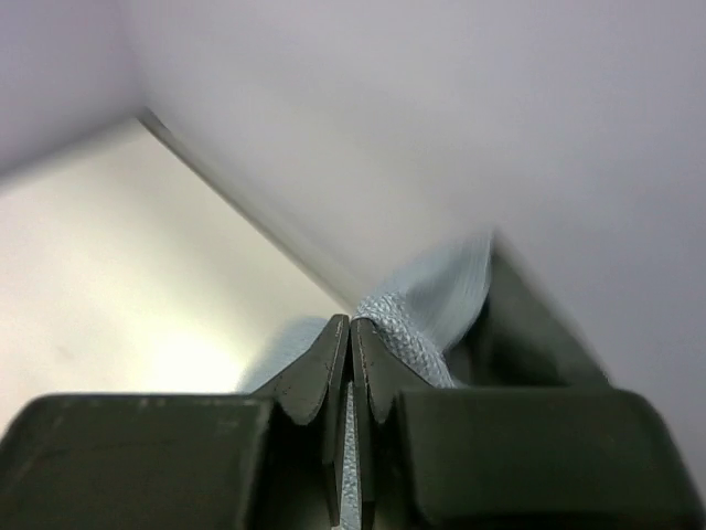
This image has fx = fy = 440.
Query: depth of point (x=662, y=501)
In cm, please. Roughly is fine. Digits only.
Result: 3
Query: depth of point (x=79, y=256)
In cm, please. Roughly is fine. Digits only.
Result: 50
Query: depth of point (x=185, y=335)
In cm, please. Roughly is fine. Digits only.
Result: 47
Query: depth of point (x=109, y=328)
In cm, please. Roughly is fine. Digits only.
Result: 47
Query: depth of point (x=148, y=265)
In cm, please. Roughly is fine. Digits only.
Result: 51
Query: depth of point (x=664, y=411)
In cm, please. Roughly is fine. Digits only.
Result: 3
Query: Between point (x=79, y=256) and point (x=185, y=335), how far is it (cm)? Roughly is fine. Digits only.
Result: 16
